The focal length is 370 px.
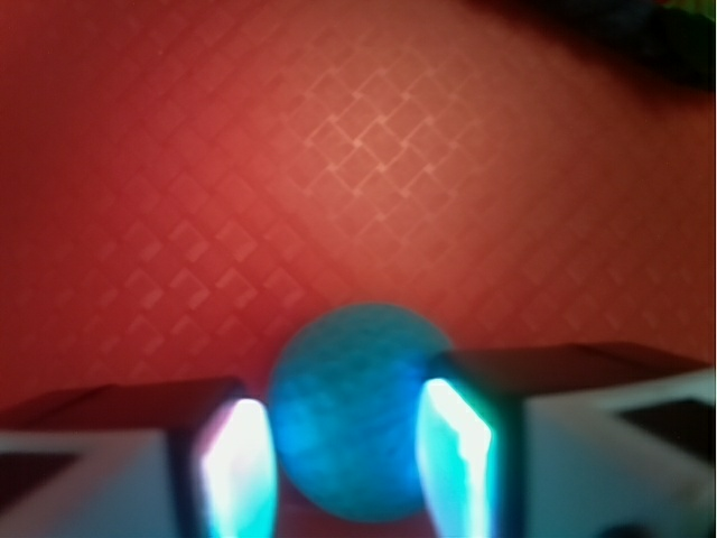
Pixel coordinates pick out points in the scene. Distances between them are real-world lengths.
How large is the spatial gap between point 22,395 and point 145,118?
7.7cm

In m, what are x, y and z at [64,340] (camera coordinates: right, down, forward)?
(-0.068, 0.016, 0.087)

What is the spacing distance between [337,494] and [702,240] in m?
0.117

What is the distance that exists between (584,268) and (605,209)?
16 millimetres

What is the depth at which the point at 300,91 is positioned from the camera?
0.088m

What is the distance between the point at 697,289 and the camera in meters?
0.094

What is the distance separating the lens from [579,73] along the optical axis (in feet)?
0.295

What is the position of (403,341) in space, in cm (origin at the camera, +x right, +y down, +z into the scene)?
(1.3, 1.3, 7.4)

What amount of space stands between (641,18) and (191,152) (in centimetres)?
11.2

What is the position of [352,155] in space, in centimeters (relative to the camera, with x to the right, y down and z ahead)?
(0.3, -2.9, 8.9)

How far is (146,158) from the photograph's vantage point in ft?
0.285

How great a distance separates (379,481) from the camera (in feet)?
0.230

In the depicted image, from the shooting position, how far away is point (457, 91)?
8.9 cm

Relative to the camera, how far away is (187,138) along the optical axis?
0.087 metres

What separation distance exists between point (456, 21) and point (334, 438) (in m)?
0.101

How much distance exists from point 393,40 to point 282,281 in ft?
0.213

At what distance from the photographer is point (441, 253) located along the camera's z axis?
0.090 meters

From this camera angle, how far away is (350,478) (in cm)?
7.0
